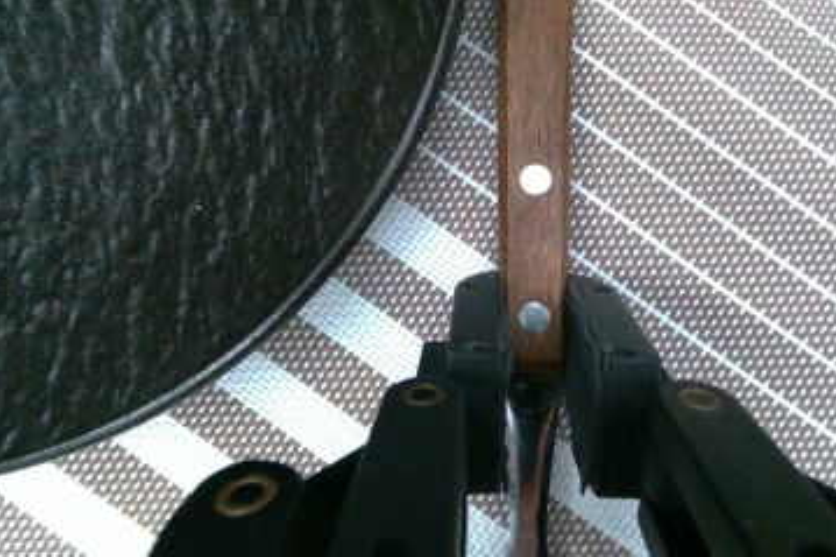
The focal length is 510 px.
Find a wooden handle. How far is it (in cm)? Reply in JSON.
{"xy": [548, 140], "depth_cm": 8.5}
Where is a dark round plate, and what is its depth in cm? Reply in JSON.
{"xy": [206, 122], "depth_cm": 10.3}
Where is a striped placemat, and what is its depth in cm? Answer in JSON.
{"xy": [774, 210], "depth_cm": 11.4}
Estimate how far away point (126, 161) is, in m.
0.104
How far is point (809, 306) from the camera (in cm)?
11.4
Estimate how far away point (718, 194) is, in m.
0.115
